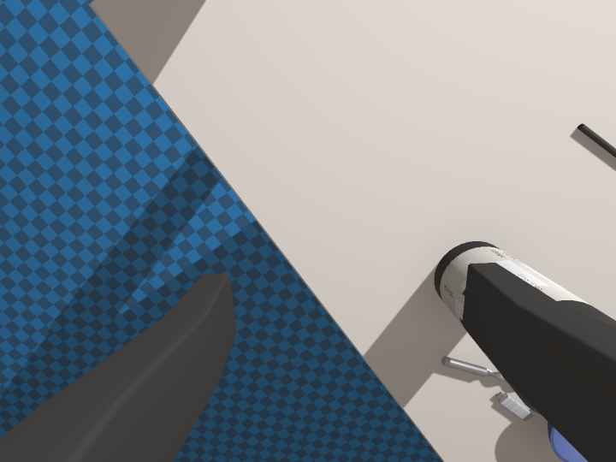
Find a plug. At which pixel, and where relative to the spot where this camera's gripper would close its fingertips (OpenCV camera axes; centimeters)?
(513,406), offset (19.8, 15.7, 23.0)

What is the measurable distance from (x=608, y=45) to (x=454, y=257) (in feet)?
0.63

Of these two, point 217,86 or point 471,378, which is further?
point 471,378

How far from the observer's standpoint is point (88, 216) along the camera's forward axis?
1.06m

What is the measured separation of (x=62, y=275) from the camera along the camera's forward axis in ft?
3.67

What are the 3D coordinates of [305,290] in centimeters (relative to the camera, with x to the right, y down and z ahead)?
(-1.0, 20.4, 113.8)

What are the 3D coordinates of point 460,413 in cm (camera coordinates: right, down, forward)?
(16.1, 19.3, 35.1)

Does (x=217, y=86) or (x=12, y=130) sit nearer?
(x=217, y=86)

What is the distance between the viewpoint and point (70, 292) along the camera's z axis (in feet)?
3.73

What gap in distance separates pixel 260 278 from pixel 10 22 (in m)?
1.00

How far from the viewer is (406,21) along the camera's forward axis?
244 millimetres

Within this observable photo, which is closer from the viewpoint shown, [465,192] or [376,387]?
[465,192]

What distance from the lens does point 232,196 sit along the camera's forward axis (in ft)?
3.42

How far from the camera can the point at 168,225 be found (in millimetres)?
1068

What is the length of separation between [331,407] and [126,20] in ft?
4.45

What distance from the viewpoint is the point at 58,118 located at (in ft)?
3.19

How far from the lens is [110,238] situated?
3.544ft

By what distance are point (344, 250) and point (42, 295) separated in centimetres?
128.2
